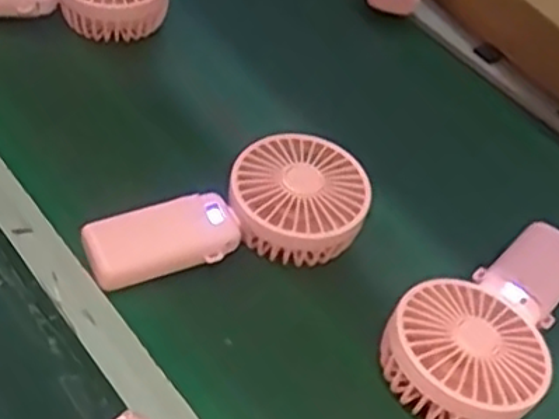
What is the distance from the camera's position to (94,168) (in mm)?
881

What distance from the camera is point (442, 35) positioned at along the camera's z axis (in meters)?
0.737

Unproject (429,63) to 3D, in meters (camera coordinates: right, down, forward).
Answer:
(0.138, -0.136, 0.786)

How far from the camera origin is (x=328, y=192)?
522mm

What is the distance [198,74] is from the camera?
0.800m

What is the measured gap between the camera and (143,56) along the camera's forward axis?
0.763 meters

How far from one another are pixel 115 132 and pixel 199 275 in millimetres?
372

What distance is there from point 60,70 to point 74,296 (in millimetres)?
350

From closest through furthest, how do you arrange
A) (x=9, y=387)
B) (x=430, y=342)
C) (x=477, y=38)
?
(x=9, y=387), (x=430, y=342), (x=477, y=38)

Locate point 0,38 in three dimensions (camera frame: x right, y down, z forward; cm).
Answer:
(-24.3, -15.0, 68.1)

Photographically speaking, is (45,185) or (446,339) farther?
(45,185)

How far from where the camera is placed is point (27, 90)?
760 mm

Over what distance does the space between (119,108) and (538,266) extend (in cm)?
44.5

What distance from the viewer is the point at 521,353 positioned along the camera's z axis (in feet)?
1.539

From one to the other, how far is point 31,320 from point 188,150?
44.5cm

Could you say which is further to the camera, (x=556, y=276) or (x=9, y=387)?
(x=556, y=276)

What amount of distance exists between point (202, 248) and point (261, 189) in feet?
0.190

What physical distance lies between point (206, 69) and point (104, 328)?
1.296 ft

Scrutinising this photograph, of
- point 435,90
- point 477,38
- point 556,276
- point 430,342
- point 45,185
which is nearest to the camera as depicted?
point 430,342

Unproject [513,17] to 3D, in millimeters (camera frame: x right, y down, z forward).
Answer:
(193, -160, 713)

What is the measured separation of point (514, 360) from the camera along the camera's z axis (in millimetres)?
464

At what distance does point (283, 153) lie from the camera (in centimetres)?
54.2

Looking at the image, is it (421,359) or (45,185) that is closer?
(421,359)
